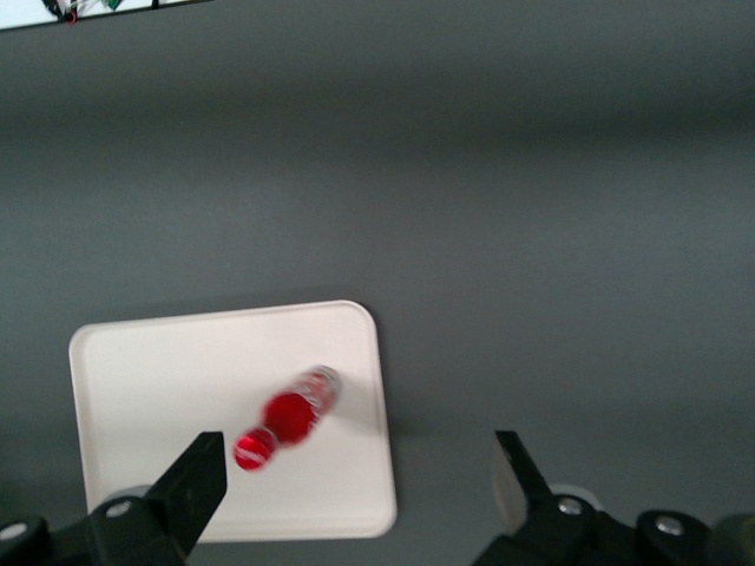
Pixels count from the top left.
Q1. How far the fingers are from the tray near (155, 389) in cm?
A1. 44.9

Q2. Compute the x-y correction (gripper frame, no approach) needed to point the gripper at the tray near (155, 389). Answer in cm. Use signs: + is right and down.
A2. (-25.4, 11.5)

